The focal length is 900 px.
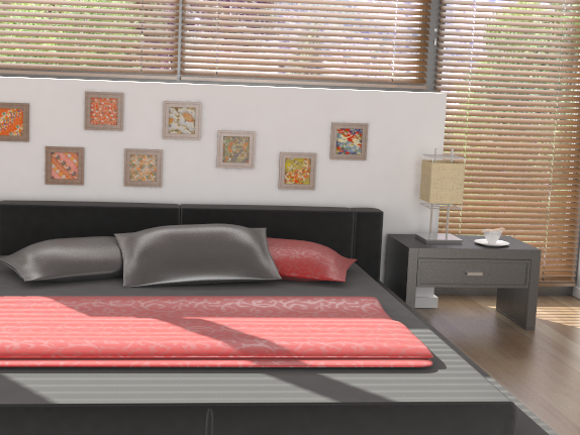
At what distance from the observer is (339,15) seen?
16.5 feet

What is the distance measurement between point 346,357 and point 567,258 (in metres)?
2.91

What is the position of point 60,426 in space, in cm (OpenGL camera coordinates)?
(-65, -59, -252)

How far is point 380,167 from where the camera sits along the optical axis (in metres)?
4.93

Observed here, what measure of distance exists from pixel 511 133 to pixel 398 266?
47.1 inches

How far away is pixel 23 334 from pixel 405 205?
257 cm

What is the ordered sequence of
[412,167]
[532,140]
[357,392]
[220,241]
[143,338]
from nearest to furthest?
[357,392] < [143,338] < [220,241] < [412,167] < [532,140]

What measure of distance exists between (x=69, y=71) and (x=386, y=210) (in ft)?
6.28

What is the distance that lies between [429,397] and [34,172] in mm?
2694

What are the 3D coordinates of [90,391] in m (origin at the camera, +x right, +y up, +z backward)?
(-0.59, -0.51, -2.63)

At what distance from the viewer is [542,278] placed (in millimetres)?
5524

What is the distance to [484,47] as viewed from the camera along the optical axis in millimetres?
5201

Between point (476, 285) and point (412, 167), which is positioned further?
point (412, 167)

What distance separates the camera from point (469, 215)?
5350 mm

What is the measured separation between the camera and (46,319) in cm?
317

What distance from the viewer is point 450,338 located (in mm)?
4501

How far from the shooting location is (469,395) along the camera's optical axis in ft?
9.12

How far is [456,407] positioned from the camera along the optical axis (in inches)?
107

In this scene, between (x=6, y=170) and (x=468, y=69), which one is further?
(x=468, y=69)

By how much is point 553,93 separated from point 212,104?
2.04m

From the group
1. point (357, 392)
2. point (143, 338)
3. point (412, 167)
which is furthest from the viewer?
point (412, 167)

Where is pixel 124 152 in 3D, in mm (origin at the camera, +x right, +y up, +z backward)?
(-871, 341, -4680)

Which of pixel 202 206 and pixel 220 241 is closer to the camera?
pixel 220 241
